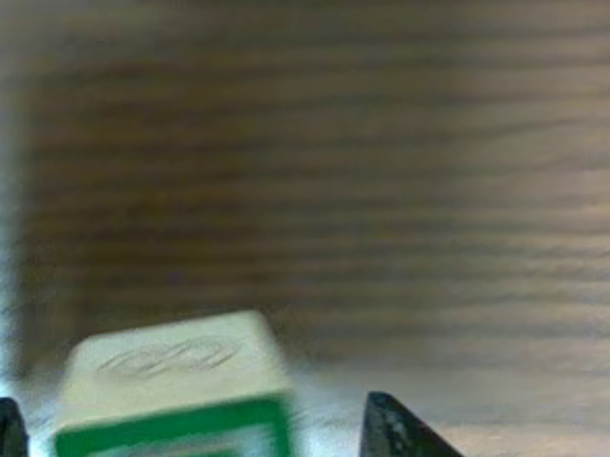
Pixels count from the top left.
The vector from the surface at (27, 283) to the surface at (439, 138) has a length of 2.7 inches.
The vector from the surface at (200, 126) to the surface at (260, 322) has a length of 1.3 inches.
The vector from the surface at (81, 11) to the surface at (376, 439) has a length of 2.9 inches.
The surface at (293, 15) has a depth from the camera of 4.0 inches.
